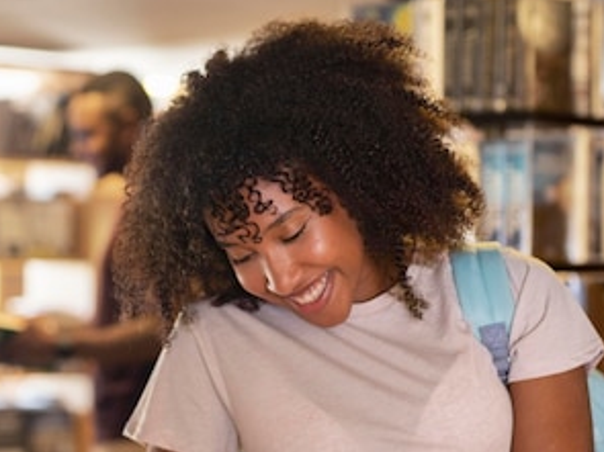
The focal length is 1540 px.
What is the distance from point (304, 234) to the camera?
1.49 meters

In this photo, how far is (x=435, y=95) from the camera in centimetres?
164

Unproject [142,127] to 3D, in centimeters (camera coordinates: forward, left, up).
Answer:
(167, 17, 11)

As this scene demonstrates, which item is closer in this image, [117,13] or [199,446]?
[199,446]

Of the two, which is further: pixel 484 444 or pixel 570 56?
pixel 570 56

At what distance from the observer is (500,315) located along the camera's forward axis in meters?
1.48

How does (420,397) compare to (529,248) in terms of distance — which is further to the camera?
(529,248)

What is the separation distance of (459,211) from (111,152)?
154 cm

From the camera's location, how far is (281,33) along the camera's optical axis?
1.59 metres

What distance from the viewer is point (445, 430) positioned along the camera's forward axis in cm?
146

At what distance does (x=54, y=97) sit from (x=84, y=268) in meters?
0.69

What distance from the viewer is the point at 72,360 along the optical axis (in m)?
2.90

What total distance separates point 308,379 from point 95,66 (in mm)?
5139

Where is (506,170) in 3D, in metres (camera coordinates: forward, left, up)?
(3.37, -0.45, 0.12)

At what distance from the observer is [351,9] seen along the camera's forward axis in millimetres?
3711

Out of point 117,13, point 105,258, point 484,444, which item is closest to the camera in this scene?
point 484,444

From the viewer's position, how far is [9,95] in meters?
6.35

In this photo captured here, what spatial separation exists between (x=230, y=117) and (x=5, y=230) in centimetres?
450

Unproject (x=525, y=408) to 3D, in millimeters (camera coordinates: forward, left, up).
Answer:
(1467, -213, -174)

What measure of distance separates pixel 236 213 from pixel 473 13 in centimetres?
206

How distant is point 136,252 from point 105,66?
5.07m

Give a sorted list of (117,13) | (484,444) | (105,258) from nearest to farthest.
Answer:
1. (484,444)
2. (105,258)
3. (117,13)

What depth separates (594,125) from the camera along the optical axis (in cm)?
351
